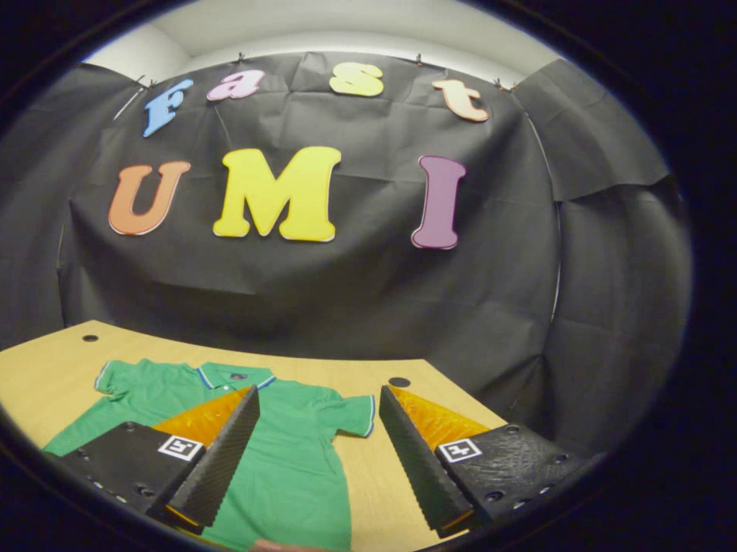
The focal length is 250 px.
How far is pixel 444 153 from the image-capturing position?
64.8cm

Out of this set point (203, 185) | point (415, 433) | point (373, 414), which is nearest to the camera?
point (415, 433)

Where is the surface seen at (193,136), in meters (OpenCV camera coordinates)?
(-0.558, -0.560, 0.539)

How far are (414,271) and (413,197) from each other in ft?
0.748

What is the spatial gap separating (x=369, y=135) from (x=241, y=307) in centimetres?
68.6

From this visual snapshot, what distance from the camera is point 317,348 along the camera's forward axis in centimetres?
65.1

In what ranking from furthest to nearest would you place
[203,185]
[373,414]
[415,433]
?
[203,185]
[373,414]
[415,433]

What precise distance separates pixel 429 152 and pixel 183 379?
0.919 meters

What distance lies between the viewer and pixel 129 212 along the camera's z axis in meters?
0.483

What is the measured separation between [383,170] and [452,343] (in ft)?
1.976

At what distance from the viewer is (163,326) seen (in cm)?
53.9

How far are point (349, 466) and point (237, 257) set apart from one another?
23.40 inches

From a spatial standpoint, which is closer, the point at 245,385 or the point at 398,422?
the point at 398,422

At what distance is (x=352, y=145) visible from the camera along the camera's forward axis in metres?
0.625

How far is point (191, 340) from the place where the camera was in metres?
0.569

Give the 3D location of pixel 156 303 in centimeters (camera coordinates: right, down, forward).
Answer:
(-62.7, 9.4, 52.6)

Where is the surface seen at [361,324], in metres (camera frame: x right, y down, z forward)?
(-0.015, 0.152, 0.665)

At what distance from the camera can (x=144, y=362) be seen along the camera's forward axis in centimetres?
34.4

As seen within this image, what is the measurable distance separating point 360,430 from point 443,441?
31.2cm

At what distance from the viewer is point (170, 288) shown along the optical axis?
20.84 inches

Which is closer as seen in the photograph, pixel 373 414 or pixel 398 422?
pixel 398 422

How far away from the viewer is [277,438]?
0.265 m

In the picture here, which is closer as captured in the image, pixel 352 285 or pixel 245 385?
pixel 245 385
